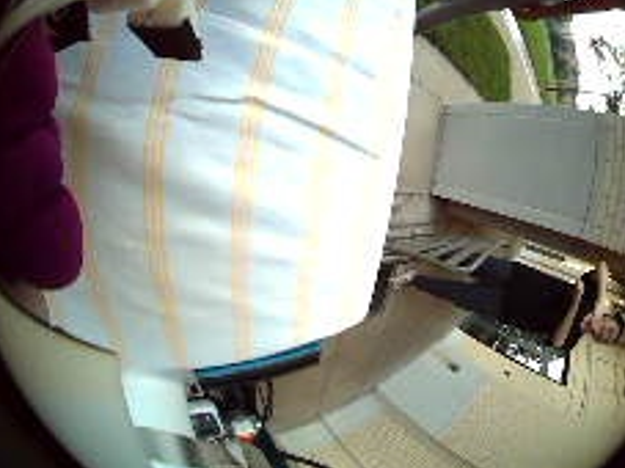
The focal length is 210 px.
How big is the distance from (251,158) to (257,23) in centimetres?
10.3

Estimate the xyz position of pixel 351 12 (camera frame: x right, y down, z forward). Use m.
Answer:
(0.030, -0.199, 0.118)

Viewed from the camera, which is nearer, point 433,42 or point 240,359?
point 240,359

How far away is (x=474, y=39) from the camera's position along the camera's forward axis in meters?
1.083

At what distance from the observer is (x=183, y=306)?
0.161 meters

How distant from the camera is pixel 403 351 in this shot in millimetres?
2522

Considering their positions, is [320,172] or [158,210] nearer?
[158,210]

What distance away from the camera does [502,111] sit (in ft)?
2.866

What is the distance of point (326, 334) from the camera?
0.262m

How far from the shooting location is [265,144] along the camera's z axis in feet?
0.468

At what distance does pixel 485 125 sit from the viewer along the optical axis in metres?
1.008

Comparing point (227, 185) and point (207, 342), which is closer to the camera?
point (227, 185)

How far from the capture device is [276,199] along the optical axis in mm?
164

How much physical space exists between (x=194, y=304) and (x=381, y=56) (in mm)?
290

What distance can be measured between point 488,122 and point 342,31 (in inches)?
62.21

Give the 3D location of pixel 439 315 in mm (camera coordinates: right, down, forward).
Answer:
(1772, 1283, 2699)

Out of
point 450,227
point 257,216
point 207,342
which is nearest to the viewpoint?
point 257,216

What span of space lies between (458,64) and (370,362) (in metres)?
3.097

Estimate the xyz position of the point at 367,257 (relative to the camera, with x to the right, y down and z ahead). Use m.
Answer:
(0.063, 0.029, 0.243)

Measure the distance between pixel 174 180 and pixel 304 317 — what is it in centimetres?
18.3

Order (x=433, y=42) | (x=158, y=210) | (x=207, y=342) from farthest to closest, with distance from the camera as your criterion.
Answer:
(x=433, y=42)
(x=207, y=342)
(x=158, y=210)

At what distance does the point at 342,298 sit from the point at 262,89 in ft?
0.751

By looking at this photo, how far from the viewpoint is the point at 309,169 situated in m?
0.167
